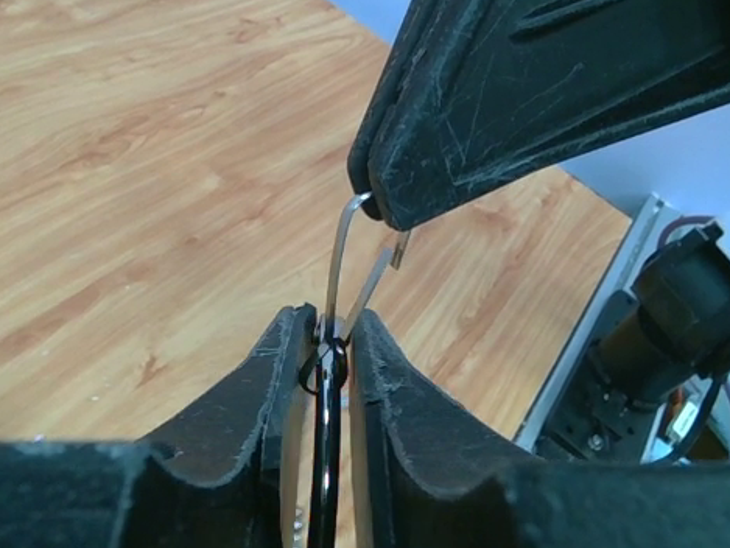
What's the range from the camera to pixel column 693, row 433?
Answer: 502 millimetres
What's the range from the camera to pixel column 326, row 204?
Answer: 557 millimetres
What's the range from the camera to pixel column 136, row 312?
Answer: 422 millimetres
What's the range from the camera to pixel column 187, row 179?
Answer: 512 millimetres
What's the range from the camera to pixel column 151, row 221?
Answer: 472 millimetres
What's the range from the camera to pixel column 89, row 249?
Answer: 436 millimetres
